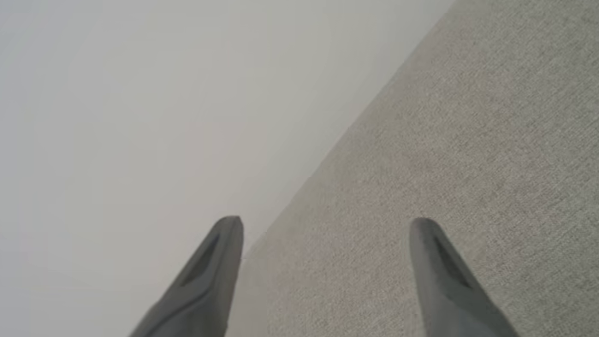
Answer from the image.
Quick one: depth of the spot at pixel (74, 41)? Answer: 0.568 m
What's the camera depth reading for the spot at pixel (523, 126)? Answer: 0.212 m
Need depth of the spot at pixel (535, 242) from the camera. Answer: 0.177 m
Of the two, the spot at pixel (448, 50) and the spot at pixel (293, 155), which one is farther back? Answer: The spot at pixel (293, 155)
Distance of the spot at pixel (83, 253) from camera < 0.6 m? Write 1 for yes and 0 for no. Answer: 0
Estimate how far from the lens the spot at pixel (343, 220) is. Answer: 0.330 m
